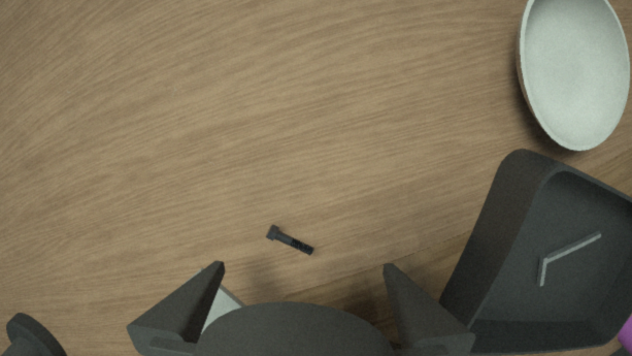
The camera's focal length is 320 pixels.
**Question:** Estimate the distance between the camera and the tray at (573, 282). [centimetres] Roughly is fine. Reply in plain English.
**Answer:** 21 centimetres or so.

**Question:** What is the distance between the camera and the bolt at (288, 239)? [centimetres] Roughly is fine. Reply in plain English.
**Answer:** Roughly 19 centimetres.

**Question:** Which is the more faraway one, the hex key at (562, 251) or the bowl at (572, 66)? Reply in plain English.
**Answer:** My answer is the hex key.

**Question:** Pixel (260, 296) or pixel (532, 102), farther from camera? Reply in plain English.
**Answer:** The farther one is pixel (260, 296).

